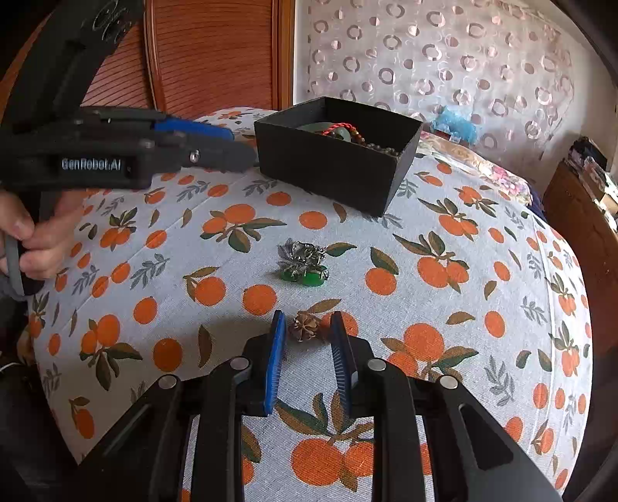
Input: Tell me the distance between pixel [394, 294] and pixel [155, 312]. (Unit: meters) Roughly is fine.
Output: 0.16 m
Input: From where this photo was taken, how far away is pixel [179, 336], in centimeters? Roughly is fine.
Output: 12 cm
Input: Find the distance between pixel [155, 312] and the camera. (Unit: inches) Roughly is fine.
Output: 5 in
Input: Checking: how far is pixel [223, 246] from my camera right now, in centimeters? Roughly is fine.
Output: 17 cm
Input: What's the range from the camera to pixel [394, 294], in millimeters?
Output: 143 mm
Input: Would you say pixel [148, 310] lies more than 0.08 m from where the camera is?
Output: Yes
